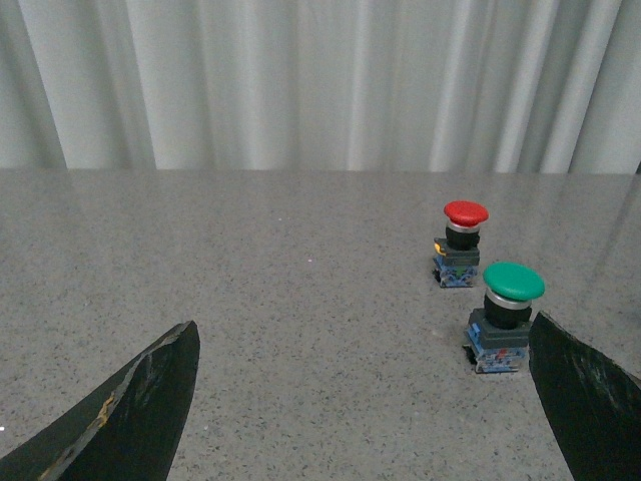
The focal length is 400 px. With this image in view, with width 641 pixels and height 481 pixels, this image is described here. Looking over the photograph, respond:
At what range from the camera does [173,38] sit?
1.915 ft

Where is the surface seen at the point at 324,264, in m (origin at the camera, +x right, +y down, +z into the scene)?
(0.004, 0.018, 0.413)

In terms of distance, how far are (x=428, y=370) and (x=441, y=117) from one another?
0.46 m

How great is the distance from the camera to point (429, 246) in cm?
44.7

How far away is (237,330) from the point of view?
32.5cm

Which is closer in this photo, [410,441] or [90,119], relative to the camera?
[410,441]

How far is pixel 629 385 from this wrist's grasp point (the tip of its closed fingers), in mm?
55

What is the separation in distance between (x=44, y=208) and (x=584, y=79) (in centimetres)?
79.1

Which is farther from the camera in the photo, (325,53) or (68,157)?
(68,157)

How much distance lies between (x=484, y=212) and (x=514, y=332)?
118 millimetres

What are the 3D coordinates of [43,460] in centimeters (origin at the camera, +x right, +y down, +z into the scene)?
(-4.1, 3.2, 5.9)

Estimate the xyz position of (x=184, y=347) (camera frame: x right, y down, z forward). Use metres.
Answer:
(-0.030, 0.022, 0.088)

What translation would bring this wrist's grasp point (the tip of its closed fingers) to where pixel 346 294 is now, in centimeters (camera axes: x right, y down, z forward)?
(1.4, 2.5, 26.8)

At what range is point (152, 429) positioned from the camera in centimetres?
7.7

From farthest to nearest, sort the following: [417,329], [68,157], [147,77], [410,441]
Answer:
[68,157] → [147,77] → [417,329] → [410,441]

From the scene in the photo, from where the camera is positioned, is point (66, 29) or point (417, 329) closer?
point (417, 329)

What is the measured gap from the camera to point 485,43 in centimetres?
58.8

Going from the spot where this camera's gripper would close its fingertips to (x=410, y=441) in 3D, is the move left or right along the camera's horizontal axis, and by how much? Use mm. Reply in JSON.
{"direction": "right", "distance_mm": 44}

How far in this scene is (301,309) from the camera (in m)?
0.35

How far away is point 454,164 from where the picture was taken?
0.67 m

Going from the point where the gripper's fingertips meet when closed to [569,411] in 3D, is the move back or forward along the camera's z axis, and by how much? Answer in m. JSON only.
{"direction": "back", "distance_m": 0.018}

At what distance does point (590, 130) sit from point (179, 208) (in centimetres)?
65.0

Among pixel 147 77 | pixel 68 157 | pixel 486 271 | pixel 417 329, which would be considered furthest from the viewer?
pixel 68 157

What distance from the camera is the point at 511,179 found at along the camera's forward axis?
637mm

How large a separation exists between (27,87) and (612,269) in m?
0.85

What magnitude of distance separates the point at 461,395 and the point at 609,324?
0.550 feet

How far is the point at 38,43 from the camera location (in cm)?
57.0
